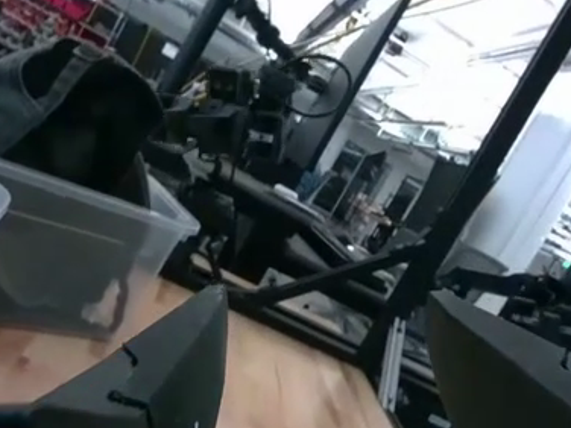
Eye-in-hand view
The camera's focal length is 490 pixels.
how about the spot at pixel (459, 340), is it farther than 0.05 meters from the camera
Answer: yes
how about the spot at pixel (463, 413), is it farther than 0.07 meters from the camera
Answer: yes
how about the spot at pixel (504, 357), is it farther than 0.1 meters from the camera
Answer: no
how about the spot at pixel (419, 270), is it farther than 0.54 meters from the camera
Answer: yes
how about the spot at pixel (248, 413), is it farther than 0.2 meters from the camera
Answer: yes
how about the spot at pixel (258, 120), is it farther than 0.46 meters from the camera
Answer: yes
